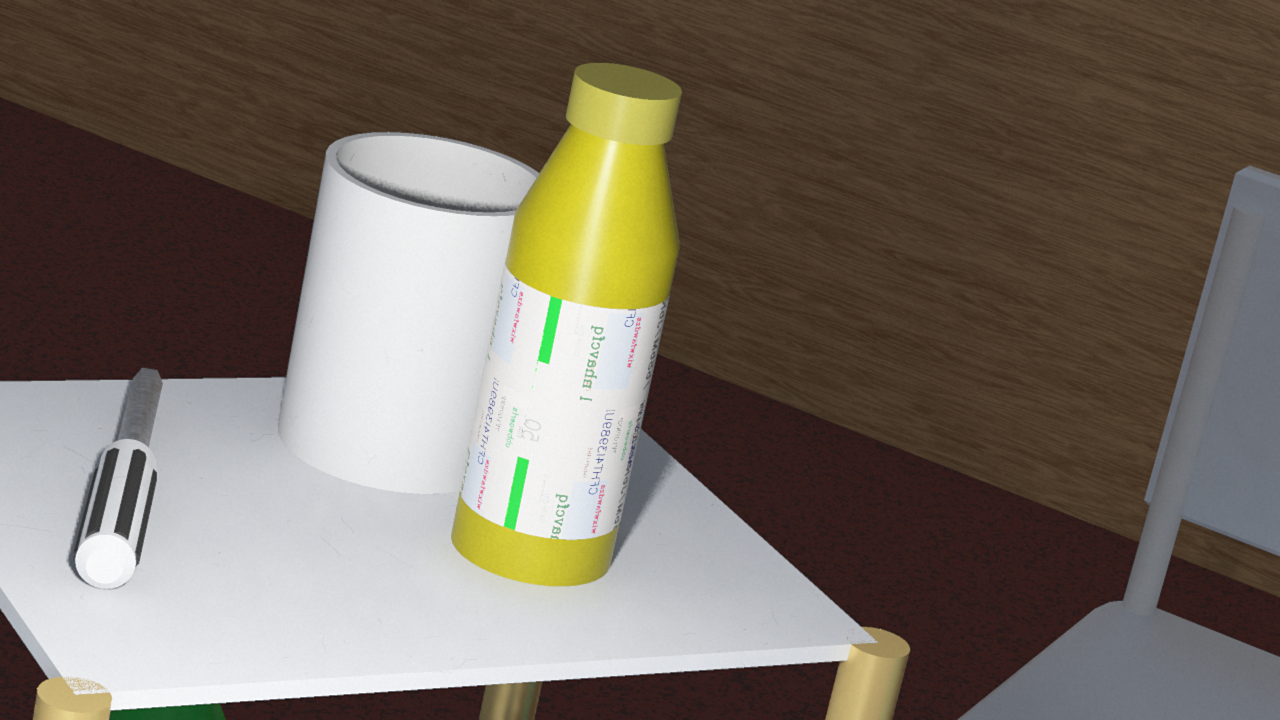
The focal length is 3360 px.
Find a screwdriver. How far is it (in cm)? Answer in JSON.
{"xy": [121, 493], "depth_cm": 91.5}
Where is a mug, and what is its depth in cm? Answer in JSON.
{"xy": [398, 308], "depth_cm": 97.2}
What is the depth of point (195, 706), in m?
1.403
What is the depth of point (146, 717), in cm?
139.9
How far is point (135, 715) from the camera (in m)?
1.402
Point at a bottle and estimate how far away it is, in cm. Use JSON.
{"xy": [574, 338], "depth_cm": 92.5}
